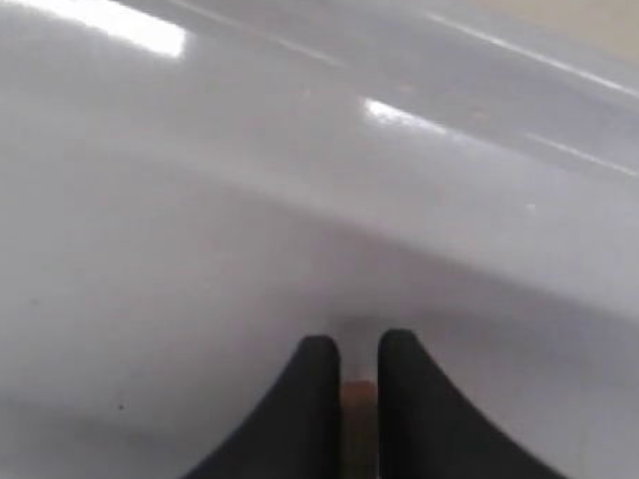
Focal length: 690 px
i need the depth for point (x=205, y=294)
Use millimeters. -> 131mm
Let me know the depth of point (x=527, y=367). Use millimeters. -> 136mm
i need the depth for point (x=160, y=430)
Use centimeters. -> 13.9cm
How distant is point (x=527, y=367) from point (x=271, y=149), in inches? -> 2.6in
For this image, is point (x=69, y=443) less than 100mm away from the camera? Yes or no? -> no
